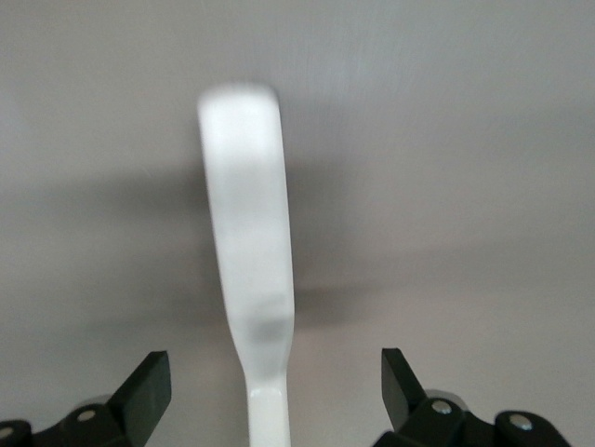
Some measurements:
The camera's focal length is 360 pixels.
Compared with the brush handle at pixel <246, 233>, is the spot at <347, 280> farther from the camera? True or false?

true

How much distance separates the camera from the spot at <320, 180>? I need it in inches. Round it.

approximately 9 in

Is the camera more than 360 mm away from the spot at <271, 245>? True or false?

false

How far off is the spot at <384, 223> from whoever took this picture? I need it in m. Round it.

approximately 0.23 m

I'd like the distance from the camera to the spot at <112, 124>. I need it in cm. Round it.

approximately 20 cm

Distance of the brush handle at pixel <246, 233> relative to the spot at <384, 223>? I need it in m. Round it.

approximately 0.09 m

